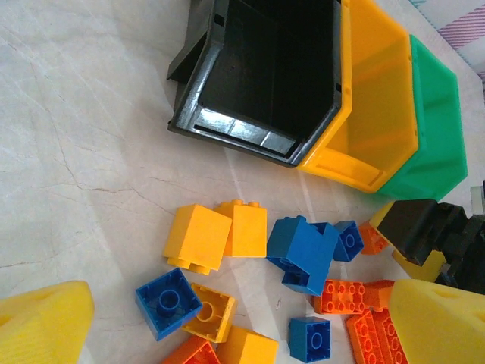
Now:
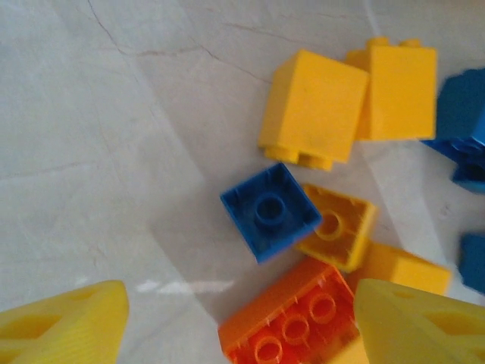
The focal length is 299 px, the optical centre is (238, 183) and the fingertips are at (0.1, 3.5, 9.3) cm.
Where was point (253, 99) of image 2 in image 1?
[162, 224]
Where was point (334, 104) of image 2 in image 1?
[212, 235]
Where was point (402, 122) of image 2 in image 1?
[249, 248]
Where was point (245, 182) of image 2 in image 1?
[153, 280]
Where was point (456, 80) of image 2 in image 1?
[280, 222]
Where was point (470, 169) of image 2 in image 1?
[290, 276]
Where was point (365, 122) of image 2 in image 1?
[229, 246]
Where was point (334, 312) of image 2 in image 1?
out of view
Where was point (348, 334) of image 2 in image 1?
out of view
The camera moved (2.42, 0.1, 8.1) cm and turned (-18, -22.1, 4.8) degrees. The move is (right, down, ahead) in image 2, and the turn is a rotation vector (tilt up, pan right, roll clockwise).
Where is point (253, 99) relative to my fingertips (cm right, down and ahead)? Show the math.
Same point in image 1: (162, 224)
Lens distortion: small
Corrected for the turn = (162, 224) rotated by (18, 22.1, -4.8) degrees = (280, 130)
Parallax in y = 130 − 99 = 31 px
Pixels from centre = 130 − 183 = -53 px
Depth = (focal length × move down − pixels from centre × move ahead) ÷ parallax = (299 × 0.1 − (-53) × 8.1) ÷ 31 = (29.9 − (-429.3)) ÷ 31 = 459.2 ÷ 31 = 14.8 cm
Right of the camera = (x − centre x) × depth ÷ focal length = (253 − 238) × 14.8 ÷ 299 = 0.7 cm
Down from the camera = (y − centre y) × depth ÷ focal length = (99 − 183) × 14.8 ÷ 299 = -4.2 cm
Offset = (right, down, depth) − fingertips = (0.7, -4.2, 14.8) − (0.1, 3.5, 9.3) = (0.6, -7.7, 5.5) cm
Between the fingers? no
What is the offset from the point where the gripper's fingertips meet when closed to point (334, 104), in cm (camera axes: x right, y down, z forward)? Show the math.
Same point in image 1: (212, 235)
Lens distortion: small, but the parallax is too slight for a reliable depth
Depth by eye ≈ 11.8 cm
Right of the camera = (x − centre x) × depth ÷ focal length = (334 − 238) × 11.8 ÷ 299 = 3.8 cm
Down from the camera = (y − centre y) × depth ÷ focal length = (104 − 183) × 11.8 ÷ 299 = -3.1 cm
Offset = (right, down, depth) − fingertips = (3.8, -3.1, 11.8) − (0.1, 3.5, 9.3) = (3.7, -6.6, 2.5) cm
Between the fingers? no
